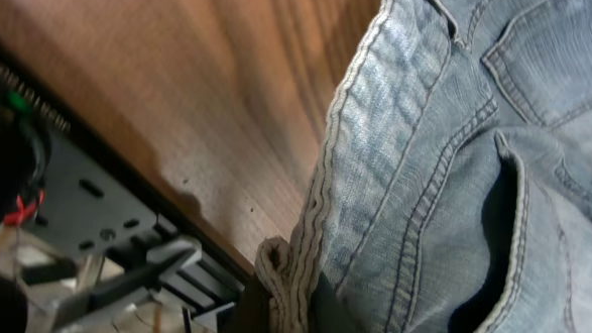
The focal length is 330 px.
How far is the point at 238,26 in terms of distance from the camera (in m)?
0.170

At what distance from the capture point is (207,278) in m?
0.273

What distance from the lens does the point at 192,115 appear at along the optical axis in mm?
195

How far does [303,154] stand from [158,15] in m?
0.122

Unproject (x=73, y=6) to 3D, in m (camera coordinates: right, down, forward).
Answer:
(-0.103, -0.074, 0.149)

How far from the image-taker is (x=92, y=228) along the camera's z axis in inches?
7.61

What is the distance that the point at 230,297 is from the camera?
29.8cm

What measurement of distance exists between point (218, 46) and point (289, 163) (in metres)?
0.094

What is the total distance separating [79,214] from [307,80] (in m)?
0.154

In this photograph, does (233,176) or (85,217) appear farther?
(233,176)

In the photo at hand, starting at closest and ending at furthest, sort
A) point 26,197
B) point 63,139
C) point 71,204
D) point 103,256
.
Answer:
point 26,197, point 63,139, point 71,204, point 103,256

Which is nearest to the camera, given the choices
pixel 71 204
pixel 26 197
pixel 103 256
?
pixel 26 197

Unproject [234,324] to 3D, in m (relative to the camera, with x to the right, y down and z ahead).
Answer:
(-0.012, 0.030, 0.062)

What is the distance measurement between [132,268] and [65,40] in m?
0.153

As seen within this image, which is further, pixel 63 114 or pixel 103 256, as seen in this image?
pixel 103 256

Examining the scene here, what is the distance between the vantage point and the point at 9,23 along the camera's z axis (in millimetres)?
148

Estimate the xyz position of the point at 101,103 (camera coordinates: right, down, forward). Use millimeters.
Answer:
(-108, -35, 180)

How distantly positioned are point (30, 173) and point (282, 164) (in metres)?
0.142

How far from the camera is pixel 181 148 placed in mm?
208

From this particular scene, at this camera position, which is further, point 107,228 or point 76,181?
point 107,228

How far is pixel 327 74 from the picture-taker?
7.76 inches

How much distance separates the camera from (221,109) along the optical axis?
0.197 metres
